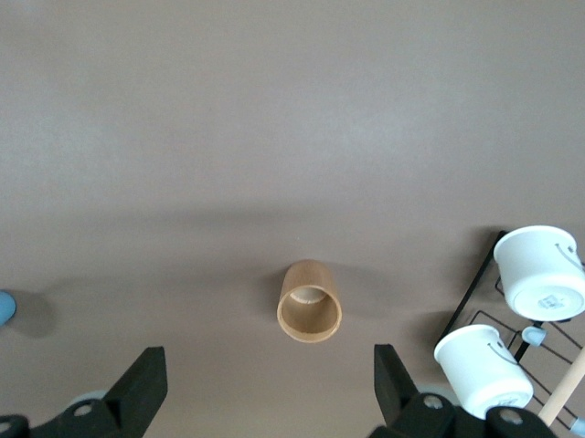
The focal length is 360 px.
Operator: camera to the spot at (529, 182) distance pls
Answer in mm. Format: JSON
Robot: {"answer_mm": 539}
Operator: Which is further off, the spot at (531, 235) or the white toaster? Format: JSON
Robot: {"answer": null}
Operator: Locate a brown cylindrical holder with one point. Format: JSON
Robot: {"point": [310, 313]}
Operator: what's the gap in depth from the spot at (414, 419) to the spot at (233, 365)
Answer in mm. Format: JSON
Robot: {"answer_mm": 509}
